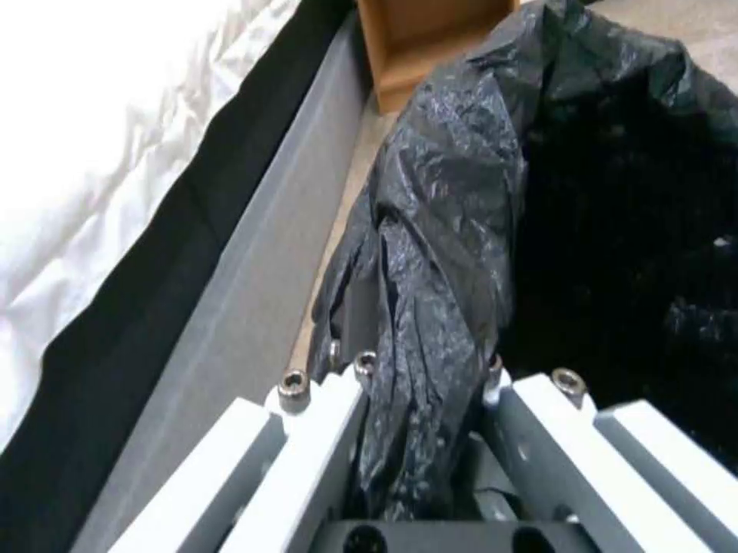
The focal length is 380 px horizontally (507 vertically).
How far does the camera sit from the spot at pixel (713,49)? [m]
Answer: Approx. 0.834 m
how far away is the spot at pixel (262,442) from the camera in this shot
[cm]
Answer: Approx. 8.1 cm
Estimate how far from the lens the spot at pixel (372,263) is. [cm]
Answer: Approx. 11.7 cm
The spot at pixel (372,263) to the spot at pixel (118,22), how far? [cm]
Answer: Approx. 36.9 cm
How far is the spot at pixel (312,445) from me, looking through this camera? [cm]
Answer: Approx. 7.7 cm
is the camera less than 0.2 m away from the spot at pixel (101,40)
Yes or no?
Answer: No
